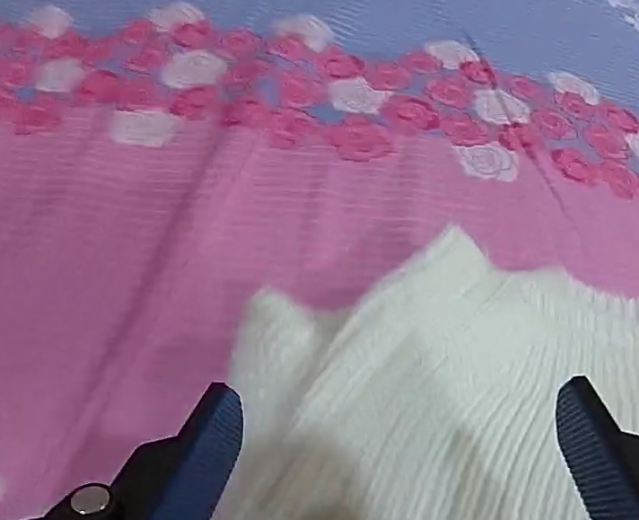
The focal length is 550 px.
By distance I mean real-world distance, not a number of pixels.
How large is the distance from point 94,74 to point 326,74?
0.477ft

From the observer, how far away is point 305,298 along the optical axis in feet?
0.74

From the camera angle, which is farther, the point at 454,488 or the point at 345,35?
the point at 345,35

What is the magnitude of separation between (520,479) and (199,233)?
164mm

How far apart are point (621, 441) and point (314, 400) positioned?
91mm

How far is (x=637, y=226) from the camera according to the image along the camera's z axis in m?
0.27

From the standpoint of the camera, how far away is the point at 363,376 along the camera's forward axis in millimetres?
163

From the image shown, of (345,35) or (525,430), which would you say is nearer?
(525,430)

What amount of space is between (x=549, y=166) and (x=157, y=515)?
0.921 ft

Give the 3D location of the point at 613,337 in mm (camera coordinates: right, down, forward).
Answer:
(122, 34, 207)

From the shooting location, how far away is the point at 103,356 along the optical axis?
7.88 inches

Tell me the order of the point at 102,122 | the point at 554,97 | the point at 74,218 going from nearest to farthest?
1. the point at 74,218
2. the point at 102,122
3. the point at 554,97

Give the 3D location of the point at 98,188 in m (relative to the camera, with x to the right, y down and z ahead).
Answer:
(-0.108, -0.034, 0.253)

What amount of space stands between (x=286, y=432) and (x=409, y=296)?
64 mm

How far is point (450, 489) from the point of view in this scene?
146 millimetres

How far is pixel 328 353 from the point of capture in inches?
6.57

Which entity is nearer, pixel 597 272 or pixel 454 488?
pixel 454 488

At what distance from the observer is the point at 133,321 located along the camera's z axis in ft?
0.69

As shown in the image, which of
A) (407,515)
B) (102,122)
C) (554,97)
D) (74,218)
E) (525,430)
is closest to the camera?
(407,515)

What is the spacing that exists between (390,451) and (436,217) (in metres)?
0.14

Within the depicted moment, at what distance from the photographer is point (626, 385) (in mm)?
187

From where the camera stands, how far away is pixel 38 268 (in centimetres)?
22.2

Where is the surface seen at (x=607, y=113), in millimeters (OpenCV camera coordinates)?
(196, -101, 333)
